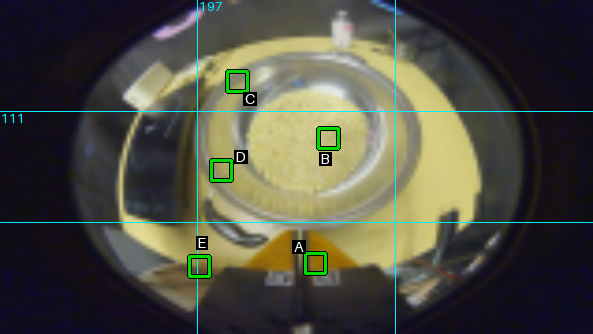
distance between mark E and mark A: 253 mm
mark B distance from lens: 201 mm
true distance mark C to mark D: 158 mm
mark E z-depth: 174 mm
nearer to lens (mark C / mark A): Mark A
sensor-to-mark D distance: 157 mm
